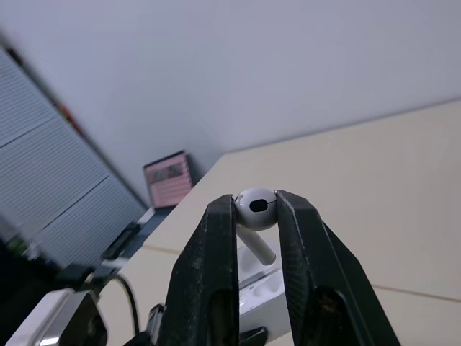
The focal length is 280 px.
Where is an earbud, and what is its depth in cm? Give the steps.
Position in the image: (256, 203)
Opposite edges: (255, 187), (256, 230)
Size in the image = √((256 - 255)² + (230 - 187)²) = 43 px
Real size ≈ 1.5 cm
Depth = focal length × real size / size in the image = 280 × 1.5 / 43 = 9.8 cm
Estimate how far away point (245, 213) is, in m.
0.097
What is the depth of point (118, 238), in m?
1.142
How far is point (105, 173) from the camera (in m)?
1.339
